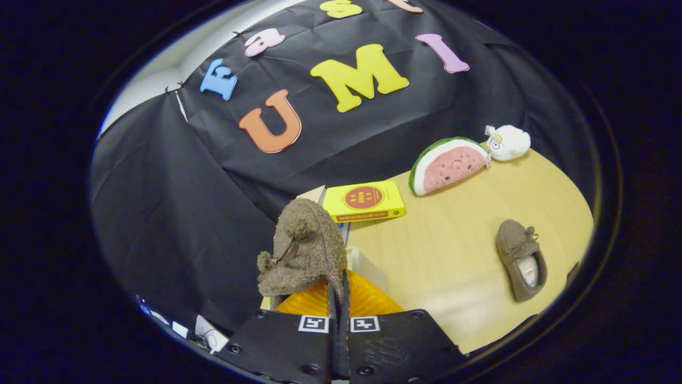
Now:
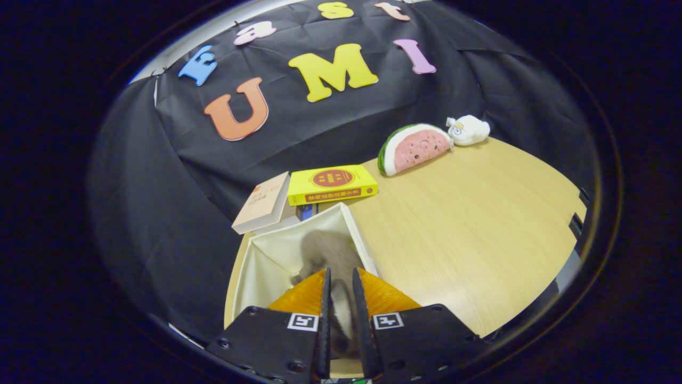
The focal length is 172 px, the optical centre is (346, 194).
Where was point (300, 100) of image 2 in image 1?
[331, 111]
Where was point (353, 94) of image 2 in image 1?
[384, 101]
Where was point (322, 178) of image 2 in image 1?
[353, 197]
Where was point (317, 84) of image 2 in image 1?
[345, 92]
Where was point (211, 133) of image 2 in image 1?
[250, 146]
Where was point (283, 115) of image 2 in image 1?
[316, 127]
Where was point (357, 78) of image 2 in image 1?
[386, 83]
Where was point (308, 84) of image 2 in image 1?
[335, 93]
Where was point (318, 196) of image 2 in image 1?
[348, 217]
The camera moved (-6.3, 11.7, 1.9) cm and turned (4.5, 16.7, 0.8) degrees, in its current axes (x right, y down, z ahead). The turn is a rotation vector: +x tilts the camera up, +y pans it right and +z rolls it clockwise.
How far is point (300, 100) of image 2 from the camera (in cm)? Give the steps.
Same point in image 1: (331, 111)
Lens distortion: too large to triangulate
Estimated depth ≈ 63.9 cm
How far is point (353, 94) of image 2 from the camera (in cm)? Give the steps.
Same point in image 1: (384, 101)
Lens distortion: too large to triangulate
Estimated depth ≈ 65.7 cm
